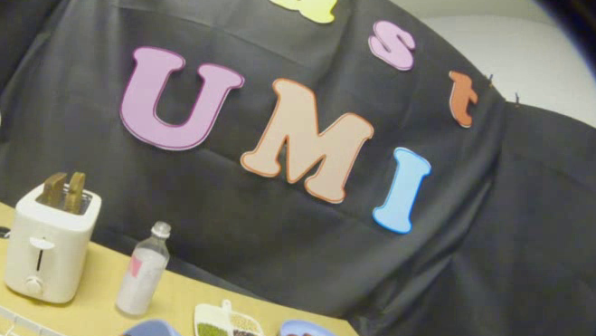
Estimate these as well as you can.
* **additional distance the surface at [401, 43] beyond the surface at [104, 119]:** 30.5 cm
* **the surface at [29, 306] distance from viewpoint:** 25.4 cm
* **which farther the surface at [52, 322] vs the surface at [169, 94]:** the surface at [169, 94]
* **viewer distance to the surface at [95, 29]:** 64.3 cm
